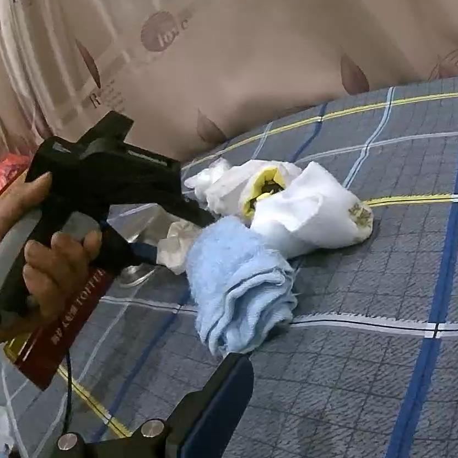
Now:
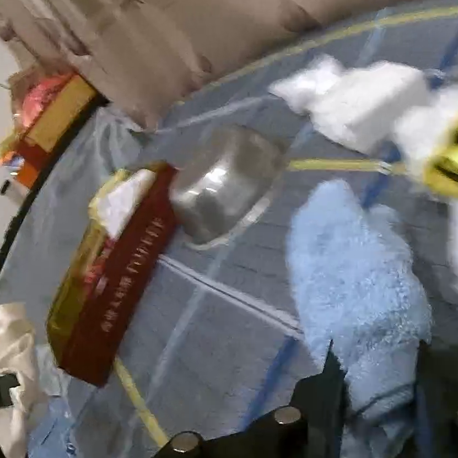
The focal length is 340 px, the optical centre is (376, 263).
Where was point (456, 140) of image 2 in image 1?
[261, 190]
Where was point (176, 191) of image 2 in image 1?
hidden
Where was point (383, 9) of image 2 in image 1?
[269, 123]
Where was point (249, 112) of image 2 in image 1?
hidden
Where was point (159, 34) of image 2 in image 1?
hidden
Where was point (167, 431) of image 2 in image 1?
[89, 391]
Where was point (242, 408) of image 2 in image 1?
[138, 357]
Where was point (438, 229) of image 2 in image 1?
hidden
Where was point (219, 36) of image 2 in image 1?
[154, 142]
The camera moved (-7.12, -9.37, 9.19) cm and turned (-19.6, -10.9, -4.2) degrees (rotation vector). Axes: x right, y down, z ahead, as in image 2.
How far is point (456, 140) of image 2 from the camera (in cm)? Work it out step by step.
Same point in image 1: (261, 190)
Lens distortion: too large to triangulate
Depth ~ 13.6 cm
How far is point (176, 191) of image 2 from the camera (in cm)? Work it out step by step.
Same point in image 1: hidden, so can't triangulate
Depth ~ 24.1 cm
